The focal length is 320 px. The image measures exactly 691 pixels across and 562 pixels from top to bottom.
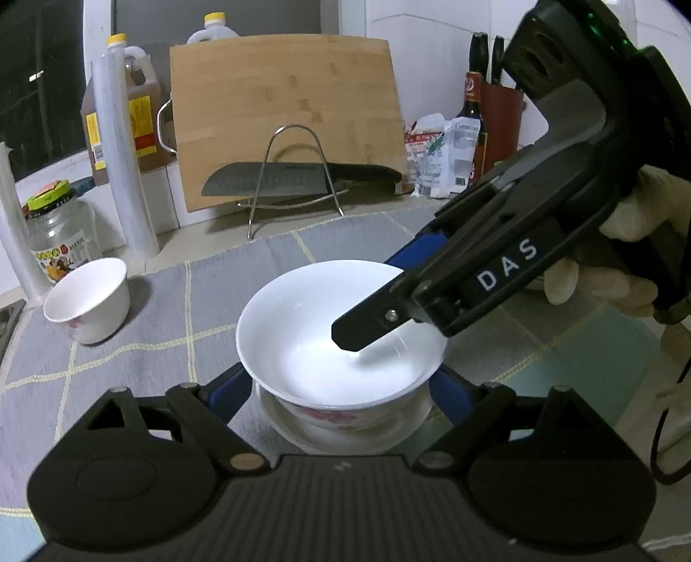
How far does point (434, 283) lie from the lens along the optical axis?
9.6cm

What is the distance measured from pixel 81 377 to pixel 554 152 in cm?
38.8

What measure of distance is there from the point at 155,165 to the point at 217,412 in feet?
1.506

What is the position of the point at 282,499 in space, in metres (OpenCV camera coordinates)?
(-0.010, 0.037, 0.048)

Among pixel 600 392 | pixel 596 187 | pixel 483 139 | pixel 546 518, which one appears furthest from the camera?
pixel 483 139

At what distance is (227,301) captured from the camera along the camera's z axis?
1.056 ft

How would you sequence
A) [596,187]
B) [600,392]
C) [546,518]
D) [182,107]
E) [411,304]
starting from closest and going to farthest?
[546,518]
[596,187]
[411,304]
[600,392]
[182,107]

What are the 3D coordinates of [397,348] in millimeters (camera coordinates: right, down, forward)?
(34, 35, 189)

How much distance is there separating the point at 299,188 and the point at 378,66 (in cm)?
25.4

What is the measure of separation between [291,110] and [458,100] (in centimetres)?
39.0

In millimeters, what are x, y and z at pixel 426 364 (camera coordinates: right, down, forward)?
(40, 35, 145)

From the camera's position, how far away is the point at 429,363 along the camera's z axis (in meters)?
0.141

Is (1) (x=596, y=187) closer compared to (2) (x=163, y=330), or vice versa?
(1) (x=596, y=187)

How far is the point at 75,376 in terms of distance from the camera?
22.6cm

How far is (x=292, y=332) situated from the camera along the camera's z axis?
0.632 ft

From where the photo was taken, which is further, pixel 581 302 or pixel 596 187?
pixel 581 302

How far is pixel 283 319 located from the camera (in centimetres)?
19.0

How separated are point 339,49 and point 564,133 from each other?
0.441 metres

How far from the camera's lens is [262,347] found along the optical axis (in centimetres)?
16.9

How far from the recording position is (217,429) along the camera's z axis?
71 millimetres

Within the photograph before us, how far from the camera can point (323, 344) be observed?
0.650ft

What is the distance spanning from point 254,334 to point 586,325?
333 mm

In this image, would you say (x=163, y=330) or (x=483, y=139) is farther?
(x=483, y=139)
